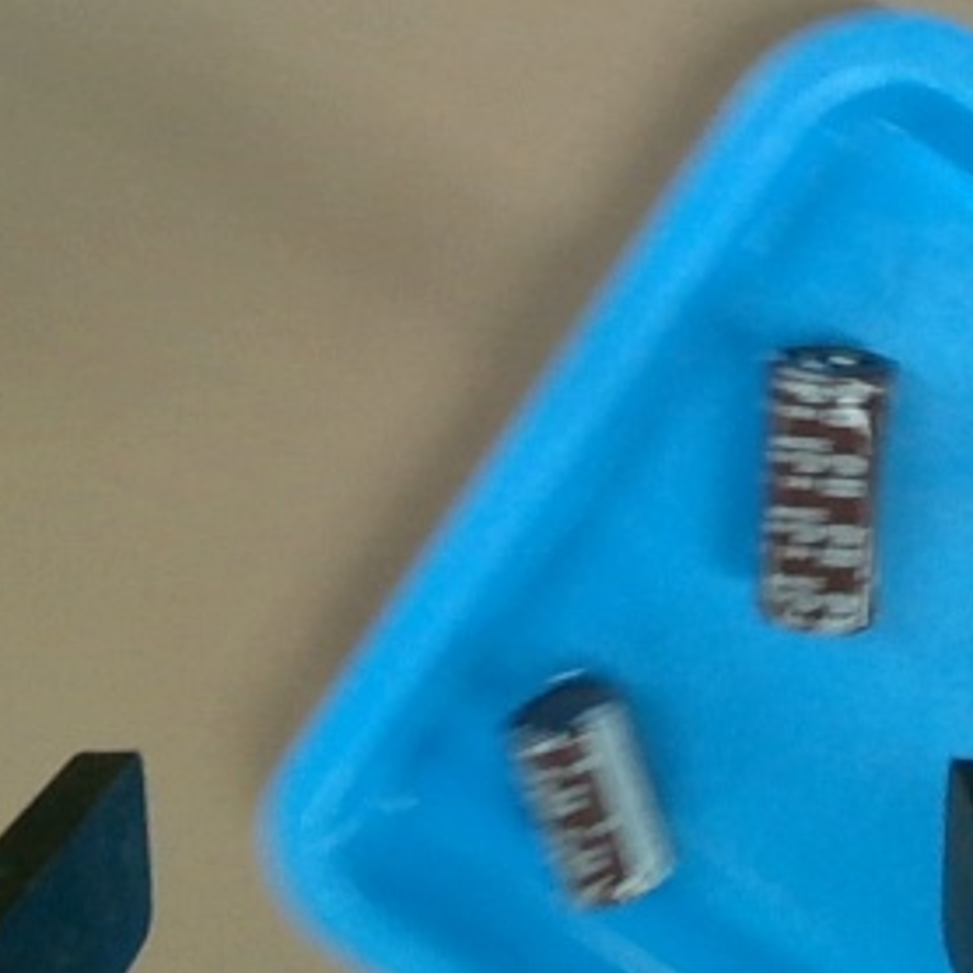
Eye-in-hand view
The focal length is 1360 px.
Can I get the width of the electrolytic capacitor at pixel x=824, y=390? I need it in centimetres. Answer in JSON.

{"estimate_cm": 2.3}

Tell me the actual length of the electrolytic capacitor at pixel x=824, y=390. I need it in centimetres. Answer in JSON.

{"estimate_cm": 6.2}

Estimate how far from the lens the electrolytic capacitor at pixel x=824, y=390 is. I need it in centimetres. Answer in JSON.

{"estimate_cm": 28.9}

